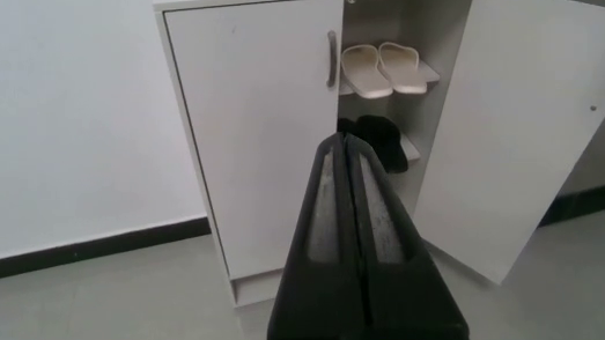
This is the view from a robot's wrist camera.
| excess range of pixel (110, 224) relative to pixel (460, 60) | 40.4 centimetres |
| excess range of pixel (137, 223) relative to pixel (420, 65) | 30.0 centimetres |
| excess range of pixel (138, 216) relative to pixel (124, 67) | 28.9 centimetres |
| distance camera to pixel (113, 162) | 96.9 centimetres |
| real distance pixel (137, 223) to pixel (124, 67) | 49.6 centimetres |
